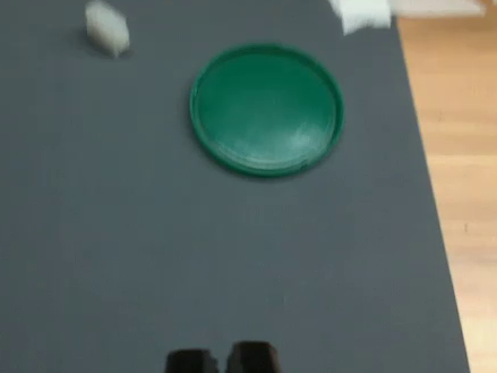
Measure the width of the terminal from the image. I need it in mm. 32mm
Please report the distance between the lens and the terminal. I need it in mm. 397mm
